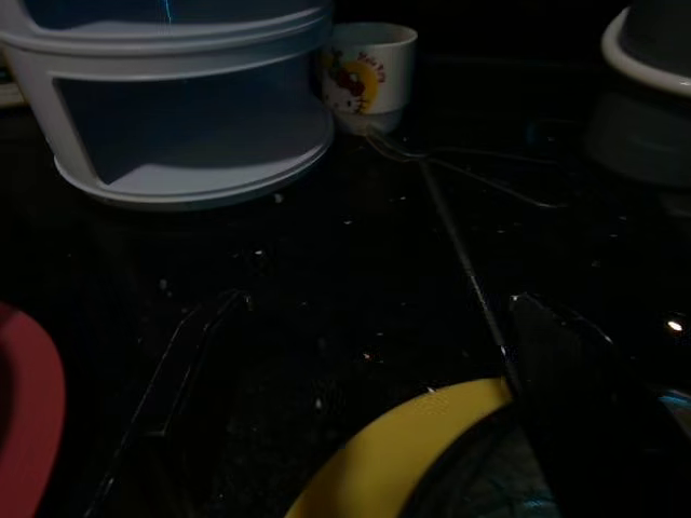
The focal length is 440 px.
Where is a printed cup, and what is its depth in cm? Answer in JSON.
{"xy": [369, 70], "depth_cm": 35.8}
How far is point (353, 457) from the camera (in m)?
0.162
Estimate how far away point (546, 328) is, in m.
0.088
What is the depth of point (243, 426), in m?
0.188
